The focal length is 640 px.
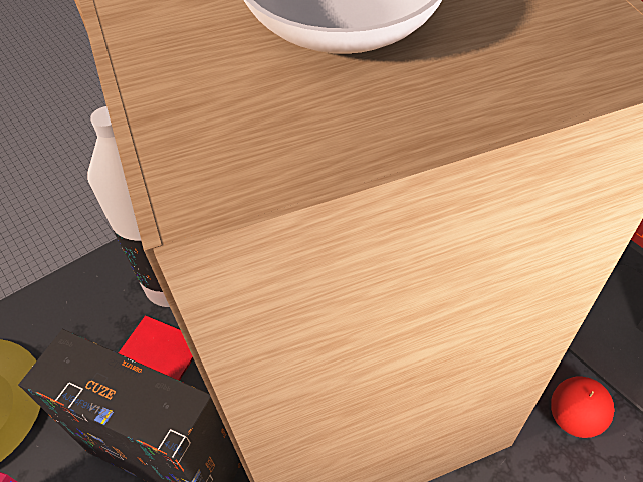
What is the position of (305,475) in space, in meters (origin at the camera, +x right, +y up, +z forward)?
(-0.013, -0.203, 0.554)

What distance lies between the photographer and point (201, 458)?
63.1 cm

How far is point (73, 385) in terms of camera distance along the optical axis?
615 millimetres

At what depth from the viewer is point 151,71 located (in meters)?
0.334

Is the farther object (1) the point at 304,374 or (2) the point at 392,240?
(1) the point at 304,374

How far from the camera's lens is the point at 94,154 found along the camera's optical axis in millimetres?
699

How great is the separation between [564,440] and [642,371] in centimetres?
14.2

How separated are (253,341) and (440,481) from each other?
48.1 centimetres

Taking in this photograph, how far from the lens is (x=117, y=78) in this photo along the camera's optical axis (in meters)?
0.332

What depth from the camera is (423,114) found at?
1.008ft

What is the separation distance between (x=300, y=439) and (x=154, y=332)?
0.435 m

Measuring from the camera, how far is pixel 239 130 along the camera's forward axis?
306 mm

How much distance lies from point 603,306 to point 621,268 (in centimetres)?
7.4

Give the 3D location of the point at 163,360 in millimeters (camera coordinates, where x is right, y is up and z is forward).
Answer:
(-205, -156, 839)

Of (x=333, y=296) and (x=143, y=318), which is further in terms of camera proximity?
(x=143, y=318)

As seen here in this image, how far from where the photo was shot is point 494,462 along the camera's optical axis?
29.31 inches
